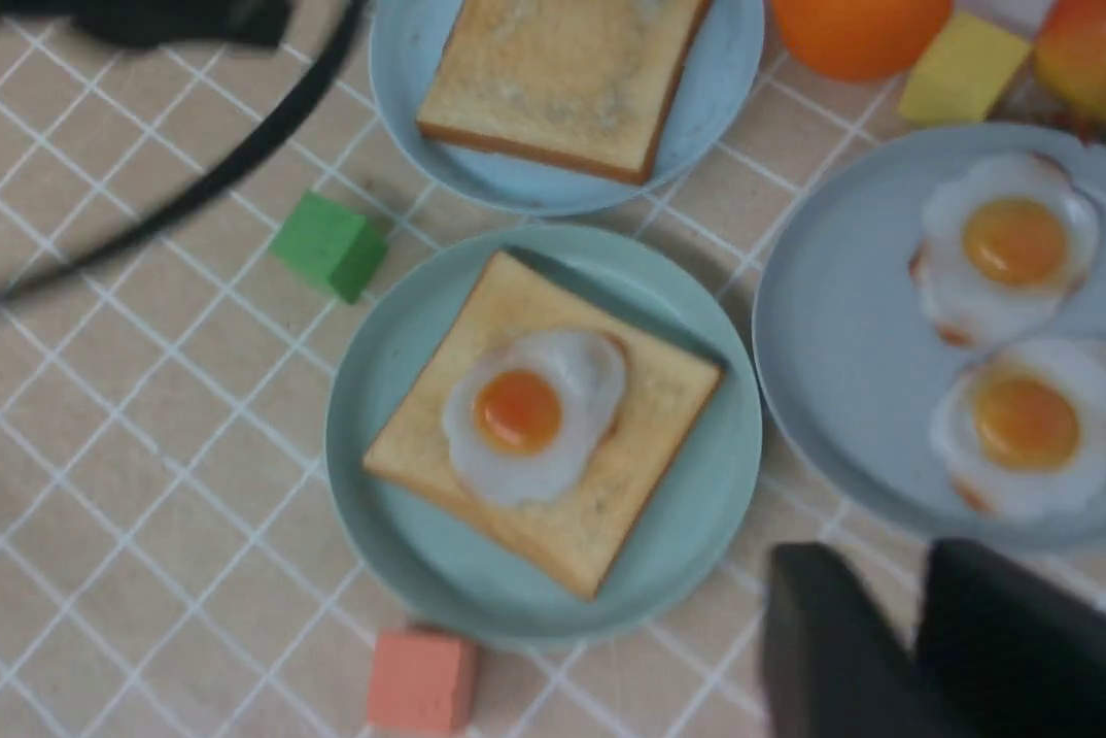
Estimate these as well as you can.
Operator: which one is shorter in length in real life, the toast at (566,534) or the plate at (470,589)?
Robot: The toast
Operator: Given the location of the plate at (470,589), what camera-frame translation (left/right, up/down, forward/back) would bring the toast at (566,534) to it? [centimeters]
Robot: Left: 4.0 centimetres, down: 2.6 centimetres and forward: 1.6 centimetres
